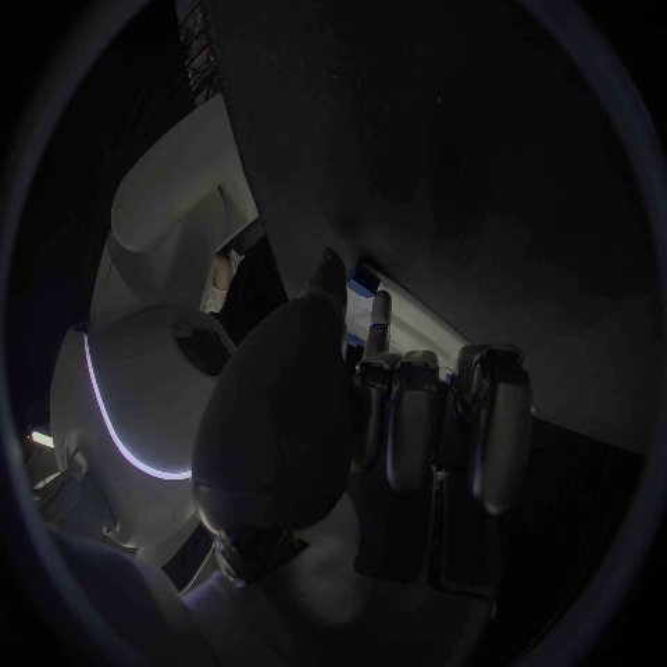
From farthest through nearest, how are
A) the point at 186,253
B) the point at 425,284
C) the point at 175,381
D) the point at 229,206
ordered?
the point at 229,206 > the point at 186,253 > the point at 175,381 > the point at 425,284

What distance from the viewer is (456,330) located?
154 mm

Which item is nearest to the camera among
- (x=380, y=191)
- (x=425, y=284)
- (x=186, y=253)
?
(x=380, y=191)

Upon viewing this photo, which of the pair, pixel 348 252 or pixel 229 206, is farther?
pixel 229 206

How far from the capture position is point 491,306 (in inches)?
3.71

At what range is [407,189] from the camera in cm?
6.4

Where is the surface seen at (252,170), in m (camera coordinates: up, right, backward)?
(0.079, -0.051, -0.089)

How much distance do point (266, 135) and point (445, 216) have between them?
0.278 feet

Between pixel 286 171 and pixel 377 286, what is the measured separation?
0.282ft

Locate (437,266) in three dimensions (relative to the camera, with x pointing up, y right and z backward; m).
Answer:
(0.031, 0.058, -0.096)

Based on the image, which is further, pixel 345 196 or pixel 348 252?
pixel 348 252

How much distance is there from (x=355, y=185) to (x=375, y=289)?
0.221 feet

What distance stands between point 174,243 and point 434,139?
323 millimetres

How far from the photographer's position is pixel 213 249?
0.955 feet

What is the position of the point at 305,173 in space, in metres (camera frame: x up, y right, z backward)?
(0.065, -0.016, -0.080)

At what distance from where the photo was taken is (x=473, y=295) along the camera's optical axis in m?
0.097

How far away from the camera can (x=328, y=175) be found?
0.250 feet

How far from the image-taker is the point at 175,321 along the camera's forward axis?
0.677 ft

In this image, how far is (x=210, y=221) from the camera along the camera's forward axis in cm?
26.1

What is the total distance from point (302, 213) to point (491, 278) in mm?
119

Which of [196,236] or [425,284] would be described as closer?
[425,284]

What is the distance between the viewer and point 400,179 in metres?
0.061

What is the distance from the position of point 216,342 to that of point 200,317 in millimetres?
64
